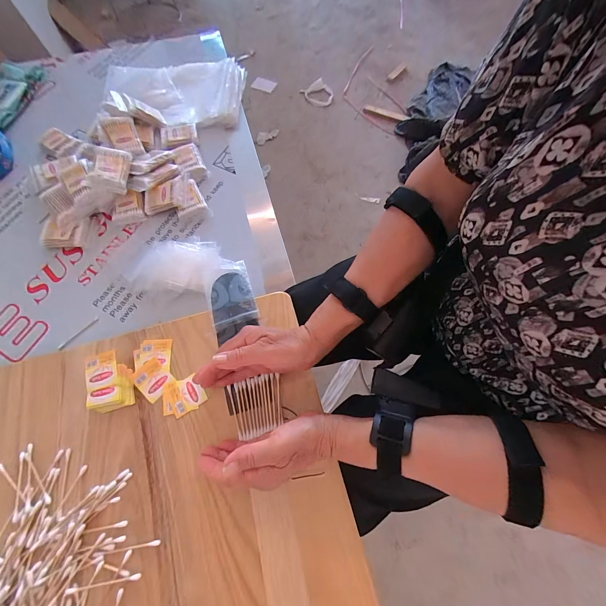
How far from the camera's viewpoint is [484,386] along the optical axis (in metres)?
0.31

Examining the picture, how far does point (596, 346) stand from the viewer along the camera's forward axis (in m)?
0.16

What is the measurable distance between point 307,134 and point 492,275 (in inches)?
51.04

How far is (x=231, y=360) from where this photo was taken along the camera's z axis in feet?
0.97

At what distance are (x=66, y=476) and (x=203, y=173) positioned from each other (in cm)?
51.5

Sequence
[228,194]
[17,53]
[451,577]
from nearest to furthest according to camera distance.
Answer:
[228,194]
[451,577]
[17,53]

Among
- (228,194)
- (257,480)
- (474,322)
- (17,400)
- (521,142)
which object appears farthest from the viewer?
(228,194)

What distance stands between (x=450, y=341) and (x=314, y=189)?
983mm

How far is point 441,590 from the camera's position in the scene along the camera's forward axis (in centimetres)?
67.9

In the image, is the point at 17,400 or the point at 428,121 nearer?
the point at 17,400

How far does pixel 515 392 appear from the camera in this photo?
28.5 cm

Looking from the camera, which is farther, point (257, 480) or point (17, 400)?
point (17, 400)

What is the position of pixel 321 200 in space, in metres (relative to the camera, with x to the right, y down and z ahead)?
(0.073, -0.411, 1.112)

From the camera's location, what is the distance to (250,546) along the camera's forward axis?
0.30 metres

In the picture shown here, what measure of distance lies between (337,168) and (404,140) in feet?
1.05

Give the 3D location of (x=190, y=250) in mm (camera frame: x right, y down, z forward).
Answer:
(-188, -87, 465)

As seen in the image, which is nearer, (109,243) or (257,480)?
(257,480)

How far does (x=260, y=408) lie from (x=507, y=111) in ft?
1.18

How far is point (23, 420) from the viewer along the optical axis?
0.35 metres

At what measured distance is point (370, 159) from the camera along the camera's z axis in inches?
46.42

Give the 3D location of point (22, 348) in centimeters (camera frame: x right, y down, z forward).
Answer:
(-43.8, 7.1, 43.8)

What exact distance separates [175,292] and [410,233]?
36.6cm

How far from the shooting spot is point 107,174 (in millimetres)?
481
